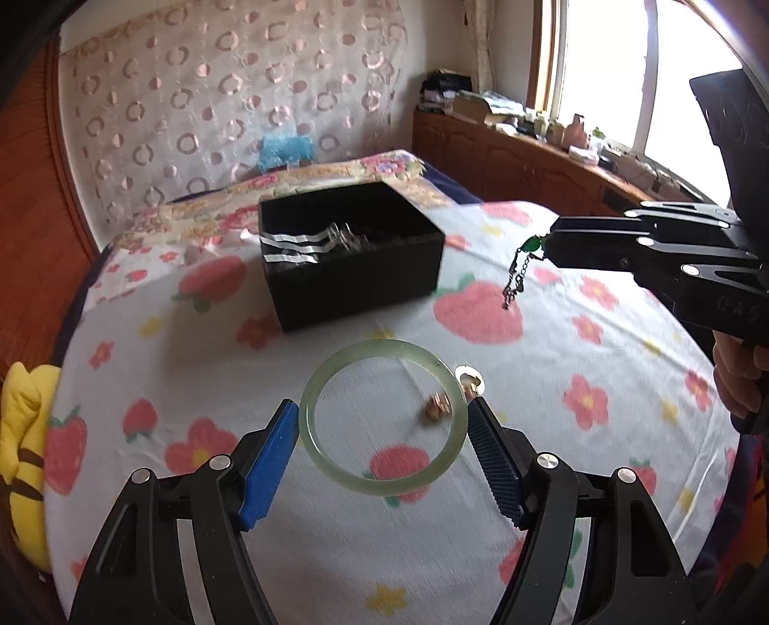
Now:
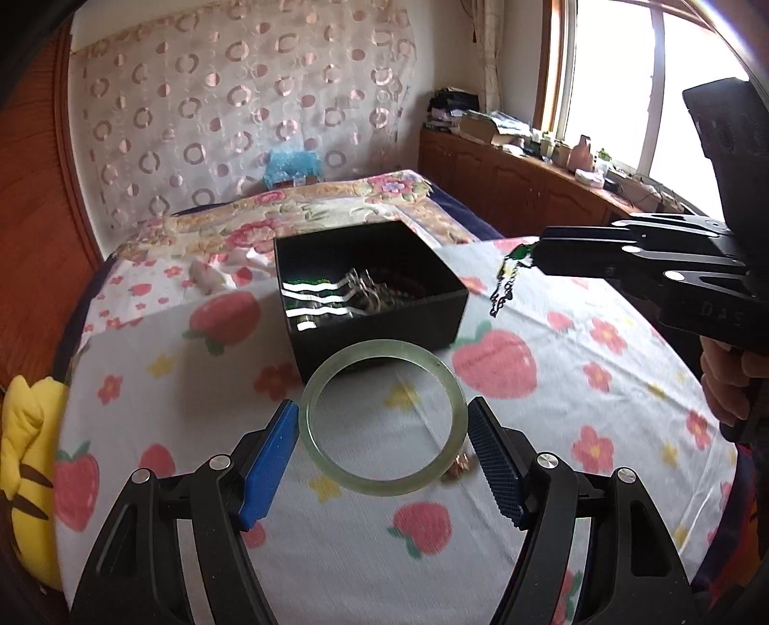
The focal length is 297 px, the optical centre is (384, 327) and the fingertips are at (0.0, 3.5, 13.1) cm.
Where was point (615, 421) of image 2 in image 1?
[608, 373]
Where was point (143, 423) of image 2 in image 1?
[130, 382]
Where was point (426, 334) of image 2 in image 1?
[405, 280]
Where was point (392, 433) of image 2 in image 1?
[370, 376]
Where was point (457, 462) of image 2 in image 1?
[437, 404]
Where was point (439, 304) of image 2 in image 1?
[416, 248]
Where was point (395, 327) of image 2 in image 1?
[374, 273]
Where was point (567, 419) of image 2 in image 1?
[556, 367]
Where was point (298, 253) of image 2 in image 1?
[281, 211]
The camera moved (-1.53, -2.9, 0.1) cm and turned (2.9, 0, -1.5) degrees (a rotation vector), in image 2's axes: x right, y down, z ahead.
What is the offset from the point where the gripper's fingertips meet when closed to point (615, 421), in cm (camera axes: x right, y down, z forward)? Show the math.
Match in image 1: (608, 373)
Lens distortion: too large to triangulate
Depth by eye ≈ 18.8 cm
Right of the camera ≈ 20.0 cm
Down from the camera ≈ 8.1 cm
Offset = (right, down, depth) − fingertips = (20.0, 8.1, 18.8) − (0.0, 3.5, 13.1) = (20.0, 4.6, 5.7) cm
Between the fingers? no
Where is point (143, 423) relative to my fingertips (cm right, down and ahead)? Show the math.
Match in image 1: (130, 382)
Lens distortion: too large to triangulate
Depth by eye ≈ 16.6 cm
Right of the camera ≈ -18.9 cm
Down from the camera ≈ 7.6 cm
Offset = (right, down, depth) − fingertips = (-18.9, 7.6, 16.6) − (0.0, 3.5, 13.1) = (-18.9, 4.1, 3.5) cm
Between the fingers? no
